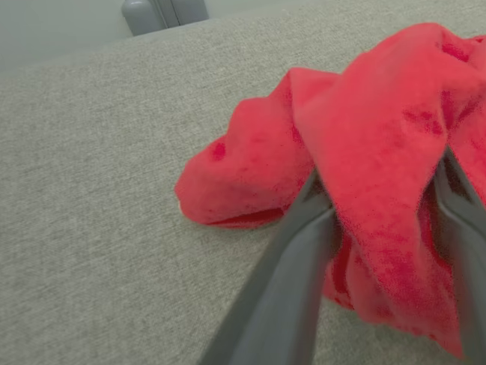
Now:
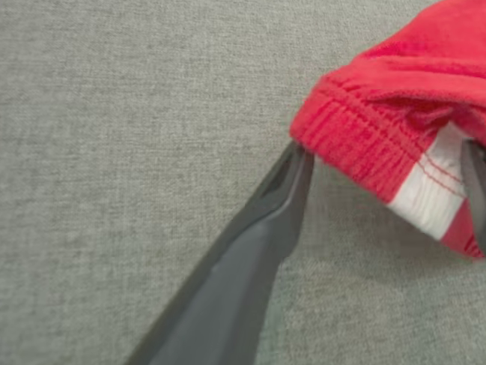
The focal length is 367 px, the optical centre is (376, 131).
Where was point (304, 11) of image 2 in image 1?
[77, 334]
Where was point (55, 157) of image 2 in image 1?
out of view
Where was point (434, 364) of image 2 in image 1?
out of view
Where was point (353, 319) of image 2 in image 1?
out of view
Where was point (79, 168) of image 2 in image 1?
out of view
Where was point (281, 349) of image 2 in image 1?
out of view
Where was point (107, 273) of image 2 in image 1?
out of view
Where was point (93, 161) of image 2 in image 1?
out of view
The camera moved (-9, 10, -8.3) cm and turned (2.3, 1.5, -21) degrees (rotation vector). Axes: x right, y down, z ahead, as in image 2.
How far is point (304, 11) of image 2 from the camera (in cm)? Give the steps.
In image 1: (77, 334)
Lens distortion: too large to triangulate
Estimated depth ≈ 20.3 cm
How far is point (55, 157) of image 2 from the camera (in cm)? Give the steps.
In image 1: out of view, so can't triangulate
Estimated depth ≈ 11.8 cm
